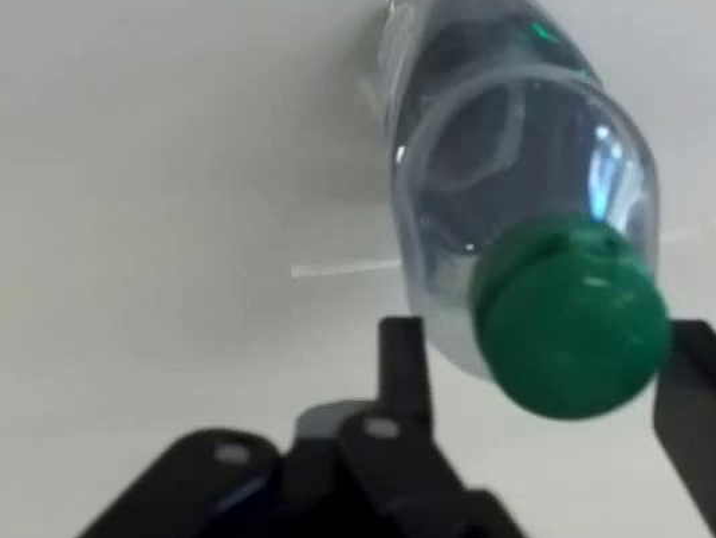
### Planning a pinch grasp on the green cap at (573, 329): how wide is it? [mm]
28 millimetres

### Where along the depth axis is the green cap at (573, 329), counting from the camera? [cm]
15.0 centimetres

